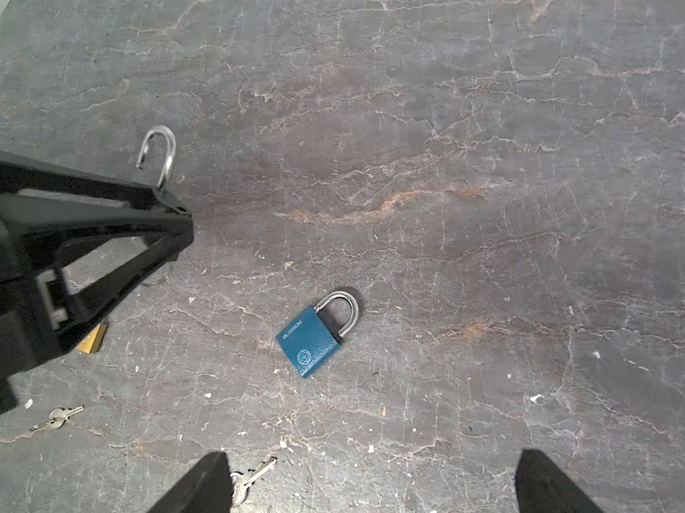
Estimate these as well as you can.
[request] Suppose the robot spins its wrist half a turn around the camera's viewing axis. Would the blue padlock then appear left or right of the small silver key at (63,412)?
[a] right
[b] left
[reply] [b]
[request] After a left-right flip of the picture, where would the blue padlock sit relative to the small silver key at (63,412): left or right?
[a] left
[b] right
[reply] [a]
